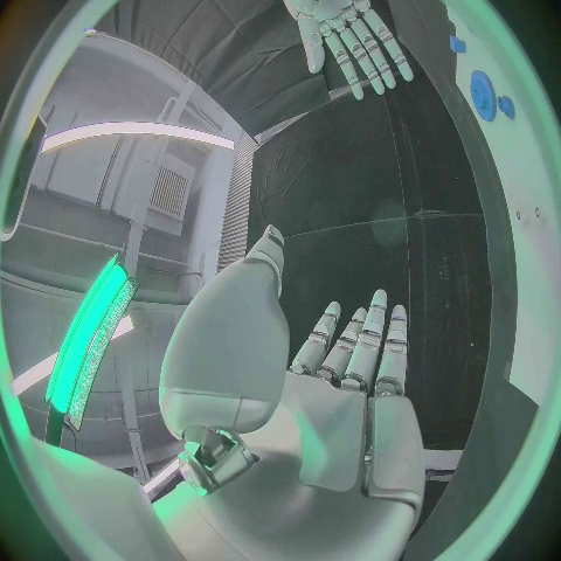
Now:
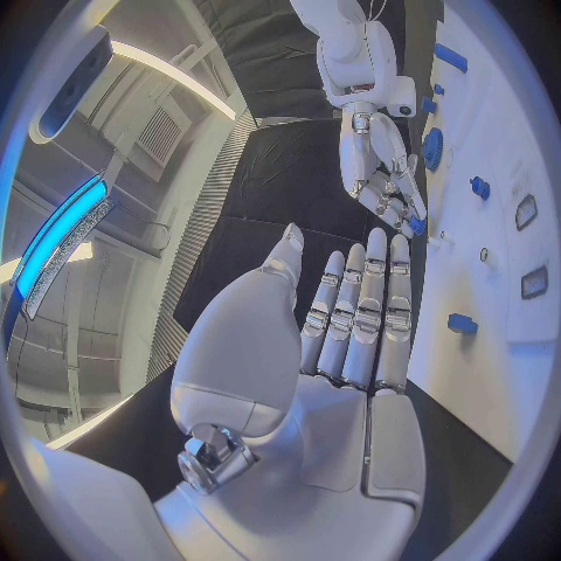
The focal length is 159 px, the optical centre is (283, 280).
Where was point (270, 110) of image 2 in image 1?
[266, 122]
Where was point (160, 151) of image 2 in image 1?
[174, 206]
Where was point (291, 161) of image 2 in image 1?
[304, 163]
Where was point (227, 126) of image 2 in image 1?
[229, 157]
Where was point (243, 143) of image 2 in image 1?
[250, 166]
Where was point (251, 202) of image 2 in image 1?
[275, 221]
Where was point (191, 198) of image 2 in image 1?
[214, 238]
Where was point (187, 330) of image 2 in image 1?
hidden
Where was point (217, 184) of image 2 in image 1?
[237, 215]
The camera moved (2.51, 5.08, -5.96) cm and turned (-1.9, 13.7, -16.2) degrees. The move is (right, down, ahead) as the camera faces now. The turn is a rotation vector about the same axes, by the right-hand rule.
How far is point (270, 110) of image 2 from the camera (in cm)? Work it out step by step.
Same point in image 1: (266, 122)
Lens distortion: small
Without the rotation = (266, 122) rotated by (1.9, -13.7, 16.2) degrees = (275, 104)
Parallax in y = 104 − 110 = -6 px, too small to triangulate
Depth ≈ 98.6 cm
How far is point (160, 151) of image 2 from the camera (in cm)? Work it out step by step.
Same point in image 1: (174, 206)
Lens distortion: too large to triangulate
Depth ≈ 140.6 cm
